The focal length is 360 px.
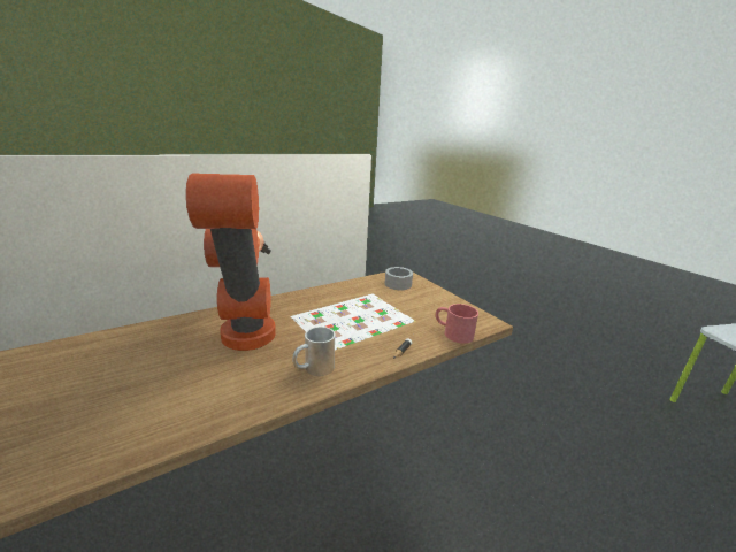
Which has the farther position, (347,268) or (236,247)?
(347,268)

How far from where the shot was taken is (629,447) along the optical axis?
1.699m

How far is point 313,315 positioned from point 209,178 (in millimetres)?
515

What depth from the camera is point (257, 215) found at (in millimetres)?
724

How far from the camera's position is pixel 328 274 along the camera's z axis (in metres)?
1.632

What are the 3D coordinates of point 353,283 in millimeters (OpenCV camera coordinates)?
(-51, 26, 1287)

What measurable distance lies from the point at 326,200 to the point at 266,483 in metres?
1.158

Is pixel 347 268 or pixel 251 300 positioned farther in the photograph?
pixel 347 268

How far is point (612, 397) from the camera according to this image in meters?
2.020

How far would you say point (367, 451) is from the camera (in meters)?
1.608

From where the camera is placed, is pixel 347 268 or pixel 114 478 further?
pixel 347 268

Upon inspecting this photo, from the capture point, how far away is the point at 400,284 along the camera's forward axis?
1.245m

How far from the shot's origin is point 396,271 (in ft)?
4.328

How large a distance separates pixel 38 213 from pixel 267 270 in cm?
70.1

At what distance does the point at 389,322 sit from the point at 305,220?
643 mm

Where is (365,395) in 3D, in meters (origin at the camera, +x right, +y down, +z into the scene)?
(-0.015, 0.634, 1.938)

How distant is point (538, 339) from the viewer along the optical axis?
8.325 ft
